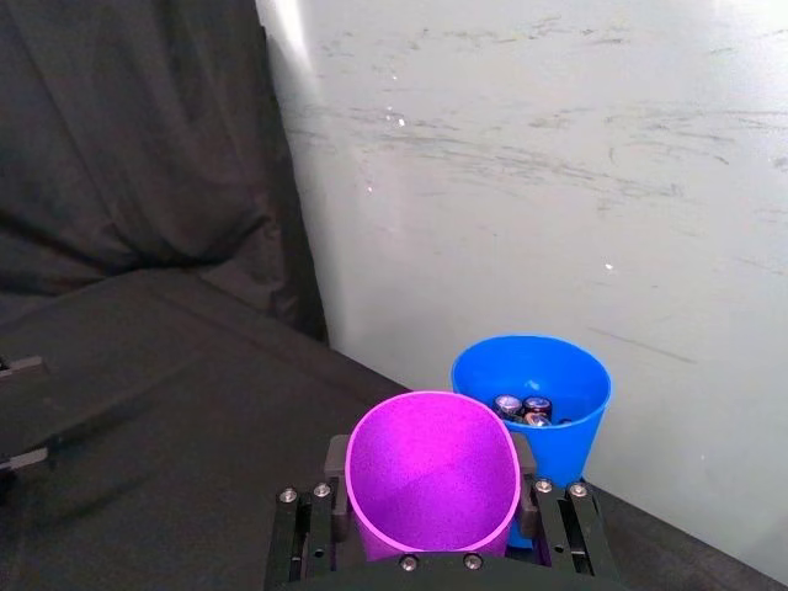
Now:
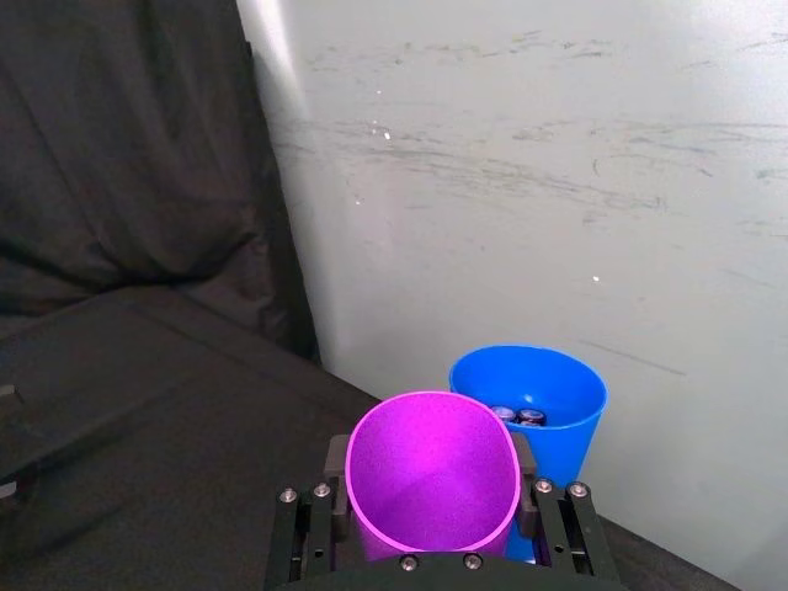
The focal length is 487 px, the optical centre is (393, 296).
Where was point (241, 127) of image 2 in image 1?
[256, 111]
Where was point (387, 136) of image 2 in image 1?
[401, 122]
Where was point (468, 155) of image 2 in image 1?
[483, 142]
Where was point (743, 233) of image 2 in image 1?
[758, 222]
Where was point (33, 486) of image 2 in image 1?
[57, 456]
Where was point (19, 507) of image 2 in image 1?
[45, 475]
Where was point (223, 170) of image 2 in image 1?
[238, 154]
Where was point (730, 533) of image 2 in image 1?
[736, 521]
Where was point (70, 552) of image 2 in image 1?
[94, 520]
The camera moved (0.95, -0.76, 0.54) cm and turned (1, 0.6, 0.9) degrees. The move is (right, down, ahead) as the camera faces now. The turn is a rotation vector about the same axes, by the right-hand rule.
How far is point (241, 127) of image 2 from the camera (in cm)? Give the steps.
Same point in image 1: (256, 111)
Lens distortion: small
Without the rotation = (256, 111) rotated by (-1, -0.6, -0.9) degrees = (249, 122)
Shift in x = 249 - 241 = 8 px, too small to triangulate
Estimated depth ≈ 69.4 cm
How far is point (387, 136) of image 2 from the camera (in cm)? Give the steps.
Same point in image 1: (401, 122)
Lens distortion: small
Without the rotation = (401, 122) rotated by (-1, -0.6, -0.9) degrees = (393, 131)
Shift in x = 393 - 387 = 6 px, too small to triangulate
Estimated depth ≈ 69.1 cm
